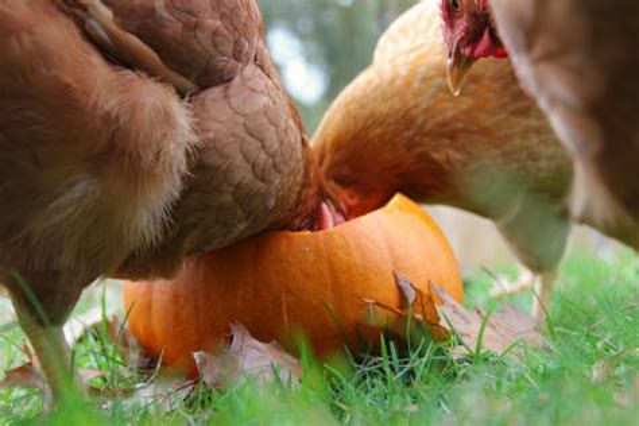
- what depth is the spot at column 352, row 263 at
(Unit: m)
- The depth is 0.832 m.
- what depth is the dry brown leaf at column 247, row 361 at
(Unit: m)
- The depth is 0.768 m.
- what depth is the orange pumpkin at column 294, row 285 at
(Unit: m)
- The depth is 0.824 m.
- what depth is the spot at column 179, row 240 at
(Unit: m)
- The depth is 0.787 m.
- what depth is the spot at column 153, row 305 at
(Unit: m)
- The depth is 0.879 m.
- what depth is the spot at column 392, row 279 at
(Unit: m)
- The depth is 0.839 m.
